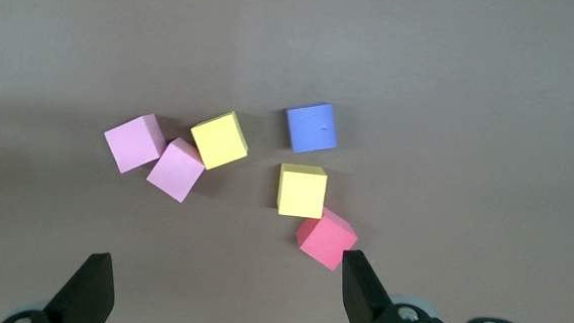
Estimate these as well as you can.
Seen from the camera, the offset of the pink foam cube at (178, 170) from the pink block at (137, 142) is 0.055 m to the right, 0.038 m down and 0.004 m forward.
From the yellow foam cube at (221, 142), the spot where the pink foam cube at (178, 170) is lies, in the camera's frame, 0.061 m to the left, 0.039 m down and 0.006 m forward.
